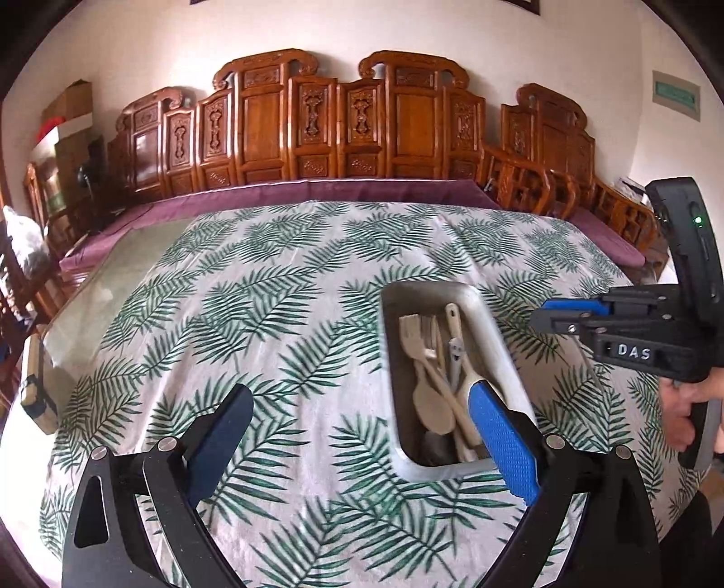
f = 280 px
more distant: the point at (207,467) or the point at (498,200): The point at (498,200).
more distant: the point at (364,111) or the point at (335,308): The point at (364,111).
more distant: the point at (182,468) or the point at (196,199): The point at (196,199).
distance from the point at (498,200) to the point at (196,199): 132.7 cm.
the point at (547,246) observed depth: 53.1 cm.
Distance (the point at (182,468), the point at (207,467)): 1.1 cm.
